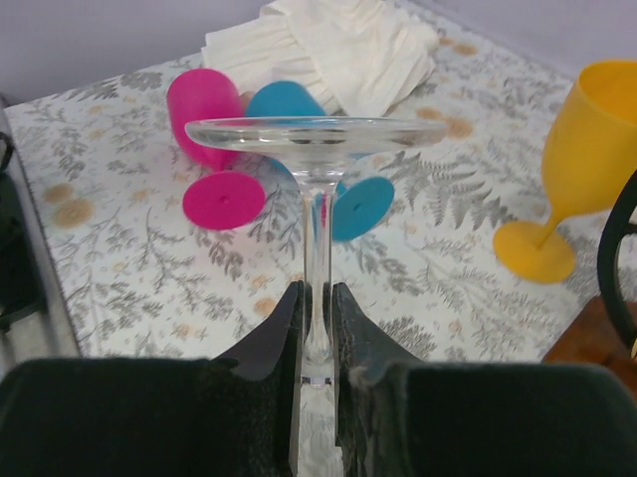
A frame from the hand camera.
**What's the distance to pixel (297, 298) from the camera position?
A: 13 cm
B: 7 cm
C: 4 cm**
A: 13 cm

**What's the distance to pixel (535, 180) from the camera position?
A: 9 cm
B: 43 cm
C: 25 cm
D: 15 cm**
B: 43 cm

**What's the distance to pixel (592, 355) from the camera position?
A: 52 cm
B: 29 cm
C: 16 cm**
B: 29 cm

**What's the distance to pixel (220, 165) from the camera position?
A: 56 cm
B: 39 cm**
B: 39 cm

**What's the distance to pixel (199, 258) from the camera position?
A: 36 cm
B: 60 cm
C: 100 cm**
A: 36 cm

